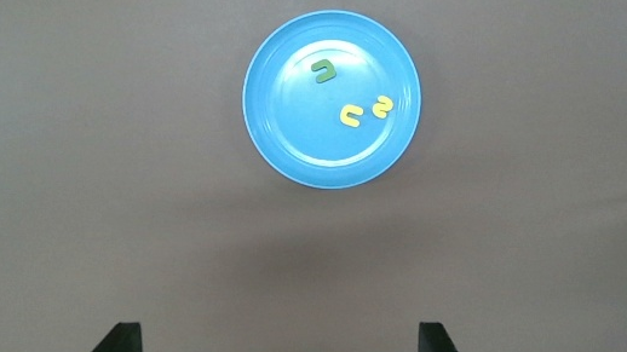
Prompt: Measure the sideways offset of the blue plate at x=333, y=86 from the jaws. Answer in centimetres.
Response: Right: 3.5 cm

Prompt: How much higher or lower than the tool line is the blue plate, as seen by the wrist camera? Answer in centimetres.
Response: Up: 10.8 cm

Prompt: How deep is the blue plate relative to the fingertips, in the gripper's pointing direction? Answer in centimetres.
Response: 38.0 cm

